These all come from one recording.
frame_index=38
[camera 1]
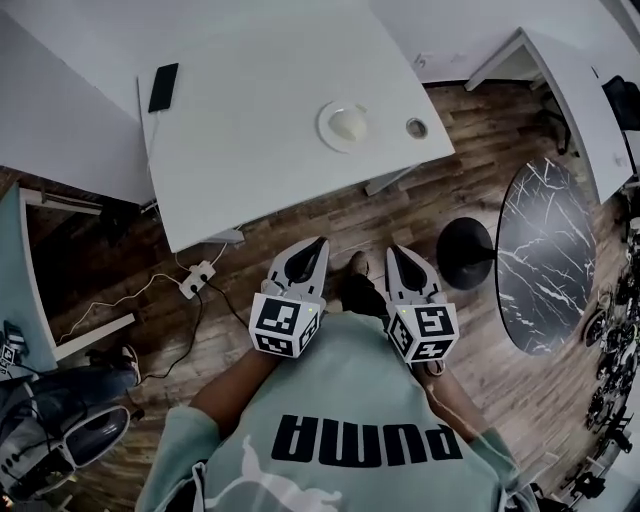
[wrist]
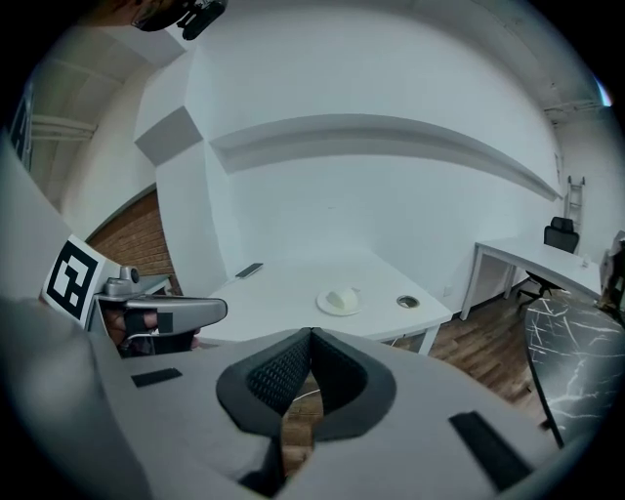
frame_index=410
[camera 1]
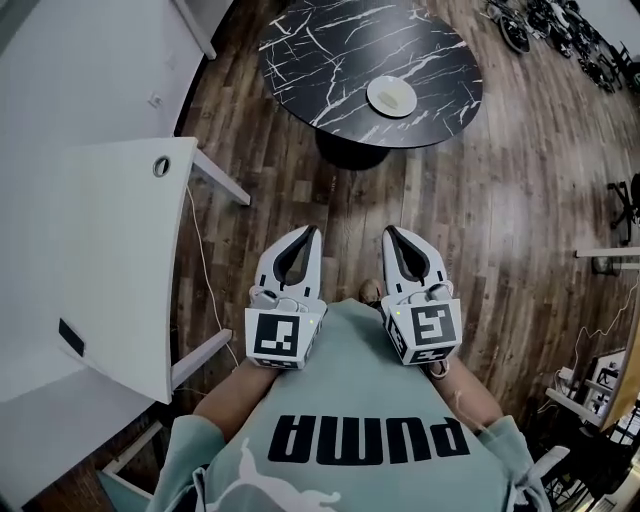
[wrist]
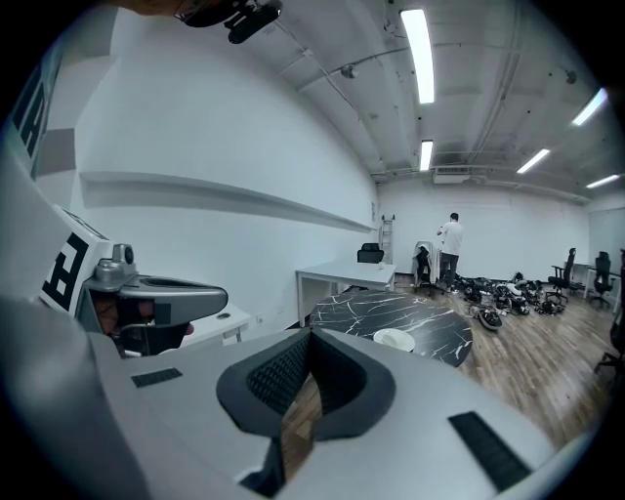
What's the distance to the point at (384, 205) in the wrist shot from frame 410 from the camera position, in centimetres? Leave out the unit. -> 438.6
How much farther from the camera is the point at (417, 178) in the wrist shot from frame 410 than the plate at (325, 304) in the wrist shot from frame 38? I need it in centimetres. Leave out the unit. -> 328.9
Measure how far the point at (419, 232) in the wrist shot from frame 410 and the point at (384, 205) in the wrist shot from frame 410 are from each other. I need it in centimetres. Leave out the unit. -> 139.0
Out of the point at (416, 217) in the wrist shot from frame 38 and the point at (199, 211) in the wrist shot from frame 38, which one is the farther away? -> point at (416, 217) in the wrist shot from frame 38
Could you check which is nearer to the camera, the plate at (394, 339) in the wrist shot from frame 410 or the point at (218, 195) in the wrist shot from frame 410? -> plate at (394, 339) in the wrist shot from frame 410
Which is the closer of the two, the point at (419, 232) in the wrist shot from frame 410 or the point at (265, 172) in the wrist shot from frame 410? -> point at (265, 172) in the wrist shot from frame 410
